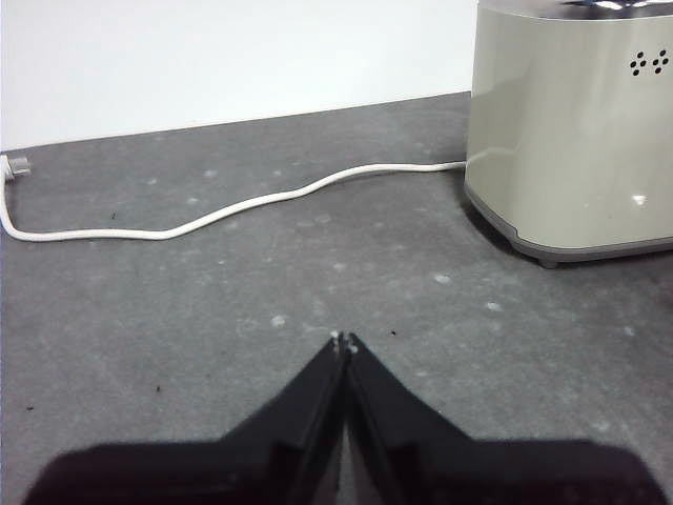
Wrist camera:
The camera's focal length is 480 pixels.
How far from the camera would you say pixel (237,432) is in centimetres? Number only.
8.1
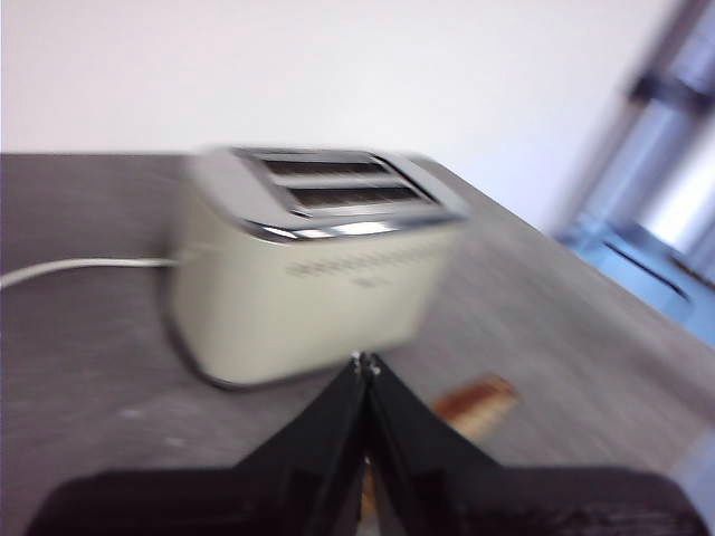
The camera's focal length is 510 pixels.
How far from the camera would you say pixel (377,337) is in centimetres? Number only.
50.9
